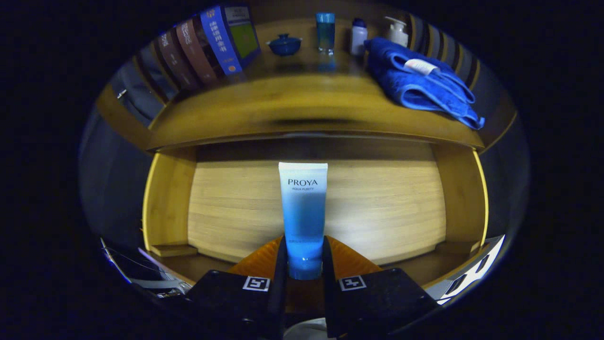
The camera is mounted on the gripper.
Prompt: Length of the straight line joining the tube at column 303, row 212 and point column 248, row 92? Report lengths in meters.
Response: 0.19 metres

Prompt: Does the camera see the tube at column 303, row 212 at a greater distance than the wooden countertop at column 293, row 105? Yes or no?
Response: No

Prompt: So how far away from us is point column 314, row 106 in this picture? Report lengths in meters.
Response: 0.16 metres

